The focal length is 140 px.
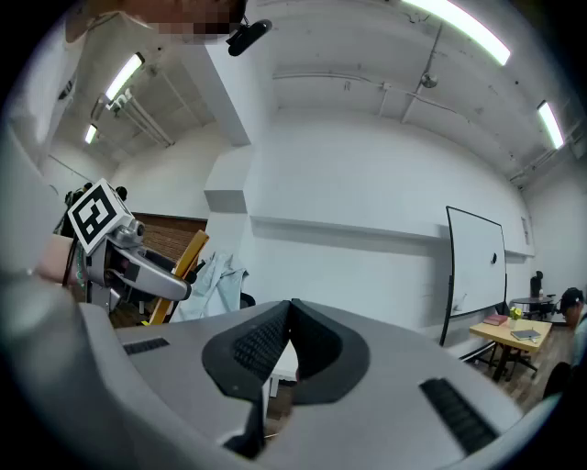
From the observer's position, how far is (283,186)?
1163mm

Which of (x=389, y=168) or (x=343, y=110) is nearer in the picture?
(x=389, y=168)

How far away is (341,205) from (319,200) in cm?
18.2

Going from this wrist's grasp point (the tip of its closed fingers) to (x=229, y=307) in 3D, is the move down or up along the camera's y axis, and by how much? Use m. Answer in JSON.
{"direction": "down", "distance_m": 0.314}

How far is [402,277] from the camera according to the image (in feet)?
3.360

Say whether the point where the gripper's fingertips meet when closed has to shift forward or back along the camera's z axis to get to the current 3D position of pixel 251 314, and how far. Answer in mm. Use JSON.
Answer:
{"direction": "back", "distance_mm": 27}

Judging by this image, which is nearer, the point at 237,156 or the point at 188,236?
the point at 237,156

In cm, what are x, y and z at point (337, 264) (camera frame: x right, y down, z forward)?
(34.9, 26.8, 111.2)

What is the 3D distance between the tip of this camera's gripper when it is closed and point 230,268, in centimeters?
71.9

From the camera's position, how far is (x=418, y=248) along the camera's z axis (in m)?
1.070

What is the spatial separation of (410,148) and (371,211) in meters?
1.110

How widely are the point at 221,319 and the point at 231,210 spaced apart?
117.6 centimetres

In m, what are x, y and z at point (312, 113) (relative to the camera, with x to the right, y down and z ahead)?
(0.220, -1.528, 1.446)

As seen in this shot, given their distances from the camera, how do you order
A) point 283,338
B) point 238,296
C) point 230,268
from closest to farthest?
point 283,338 < point 238,296 < point 230,268

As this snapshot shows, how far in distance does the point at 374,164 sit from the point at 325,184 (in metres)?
0.567

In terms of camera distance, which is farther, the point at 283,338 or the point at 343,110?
the point at 343,110

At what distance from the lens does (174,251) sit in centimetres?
127.9

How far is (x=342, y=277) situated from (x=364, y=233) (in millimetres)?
434

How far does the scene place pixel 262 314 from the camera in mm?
82

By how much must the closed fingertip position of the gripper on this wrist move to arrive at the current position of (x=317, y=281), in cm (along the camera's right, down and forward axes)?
(19.3, 34.5, 98.5)

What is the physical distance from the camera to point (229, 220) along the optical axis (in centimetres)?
109.8

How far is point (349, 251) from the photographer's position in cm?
113.1

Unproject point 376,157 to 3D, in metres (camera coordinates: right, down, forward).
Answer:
(0.820, -0.759, 1.181)

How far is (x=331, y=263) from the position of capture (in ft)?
3.669

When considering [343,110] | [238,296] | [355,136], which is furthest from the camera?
[343,110]

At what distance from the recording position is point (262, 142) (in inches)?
48.35

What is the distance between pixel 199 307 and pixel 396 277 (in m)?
1.443
